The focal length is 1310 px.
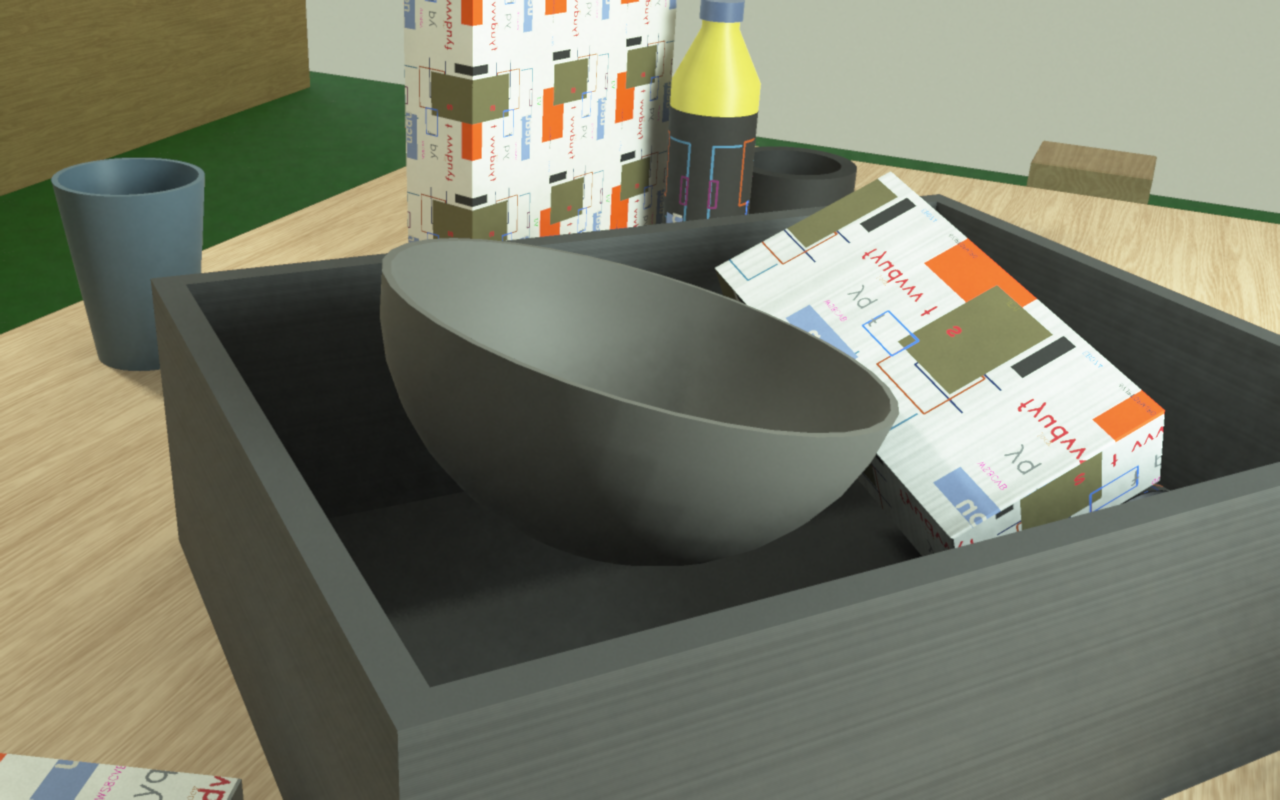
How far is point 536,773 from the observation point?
302 millimetres

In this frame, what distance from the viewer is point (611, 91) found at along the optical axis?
88.6 centimetres

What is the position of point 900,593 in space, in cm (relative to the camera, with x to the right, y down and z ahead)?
(6.8, 5.0, 33.9)

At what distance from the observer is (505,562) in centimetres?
55.8

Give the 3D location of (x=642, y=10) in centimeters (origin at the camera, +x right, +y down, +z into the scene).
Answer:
(0.2, -26.5, 88.8)

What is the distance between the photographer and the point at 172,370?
49.9cm

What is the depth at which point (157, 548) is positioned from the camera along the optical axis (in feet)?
1.831

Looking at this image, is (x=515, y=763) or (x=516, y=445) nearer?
(x=515, y=763)

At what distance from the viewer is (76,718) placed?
0.456 m

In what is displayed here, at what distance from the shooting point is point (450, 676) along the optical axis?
48.4 centimetres

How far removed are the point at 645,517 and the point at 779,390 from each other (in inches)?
5.58

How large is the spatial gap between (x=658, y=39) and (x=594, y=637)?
0.531 m

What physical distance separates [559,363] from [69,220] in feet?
1.046

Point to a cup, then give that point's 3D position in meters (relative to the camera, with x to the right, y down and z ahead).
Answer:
[129,245], at (-0.267, -0.081, 0.682)

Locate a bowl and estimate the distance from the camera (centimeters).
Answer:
(610,446), 36.9 centimeters

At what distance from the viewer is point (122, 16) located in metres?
4.317

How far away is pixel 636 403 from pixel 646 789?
0.341ft

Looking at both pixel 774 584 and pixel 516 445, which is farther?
pixel 774 584
